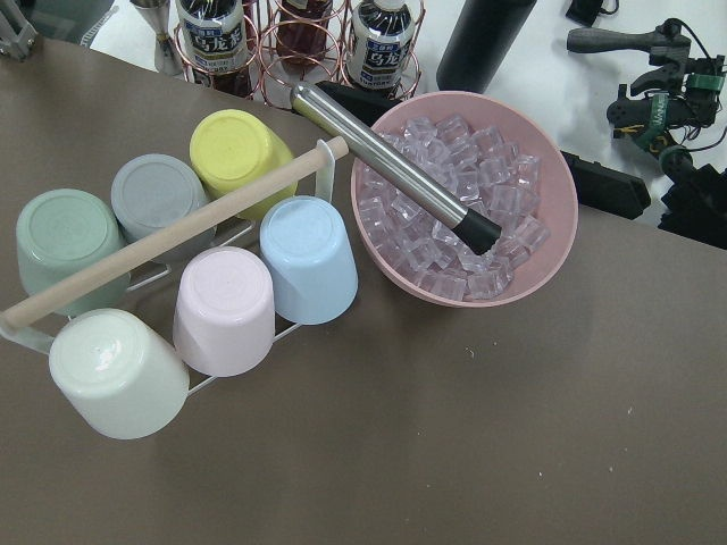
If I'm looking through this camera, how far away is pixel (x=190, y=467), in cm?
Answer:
44.7 cm.
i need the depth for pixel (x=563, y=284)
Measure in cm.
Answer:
53.9 cm.
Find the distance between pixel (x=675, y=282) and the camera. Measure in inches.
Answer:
21.9 in.
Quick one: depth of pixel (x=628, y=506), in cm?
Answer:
48.6 cm.
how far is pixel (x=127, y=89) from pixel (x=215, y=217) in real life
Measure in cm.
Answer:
29.3 cm.
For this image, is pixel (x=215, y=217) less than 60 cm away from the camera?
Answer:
Yes.
